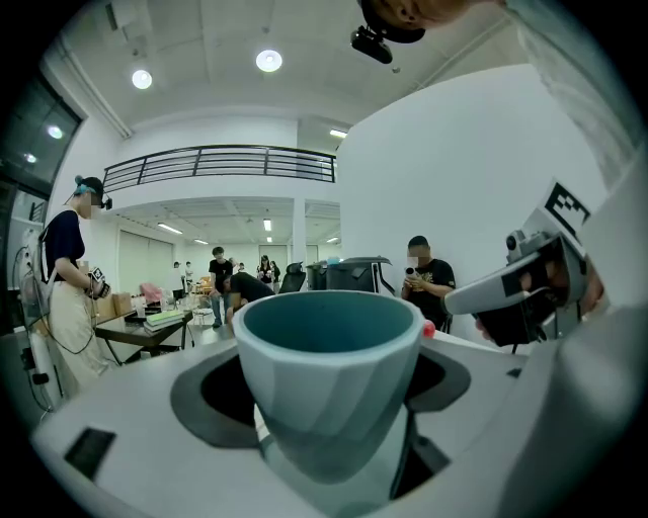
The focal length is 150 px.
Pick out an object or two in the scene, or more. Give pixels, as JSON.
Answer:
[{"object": "cup", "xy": [329, 375]}]

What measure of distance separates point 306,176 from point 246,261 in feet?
14.47

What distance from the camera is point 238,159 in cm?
265.6

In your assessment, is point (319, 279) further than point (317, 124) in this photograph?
No

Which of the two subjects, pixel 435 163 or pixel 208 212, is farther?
pixel 208 212

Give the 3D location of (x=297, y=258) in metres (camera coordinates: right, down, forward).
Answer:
(-0.523, -0.028, 2.860)

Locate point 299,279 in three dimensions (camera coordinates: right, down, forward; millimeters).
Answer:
(-314, 243, 1847)

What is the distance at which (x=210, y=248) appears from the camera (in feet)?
17.90

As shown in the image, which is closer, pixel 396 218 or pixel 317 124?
pixel 396 218

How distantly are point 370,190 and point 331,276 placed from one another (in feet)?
4.90

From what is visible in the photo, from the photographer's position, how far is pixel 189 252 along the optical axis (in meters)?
5.11

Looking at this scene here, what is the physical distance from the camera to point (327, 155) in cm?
323.4

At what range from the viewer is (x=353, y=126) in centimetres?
241.5

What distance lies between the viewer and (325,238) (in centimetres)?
584.8

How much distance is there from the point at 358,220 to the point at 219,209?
331.9 centimetres

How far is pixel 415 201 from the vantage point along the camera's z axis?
1435mm

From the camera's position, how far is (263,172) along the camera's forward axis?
9.250 ft

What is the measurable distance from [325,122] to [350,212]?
3.04 m
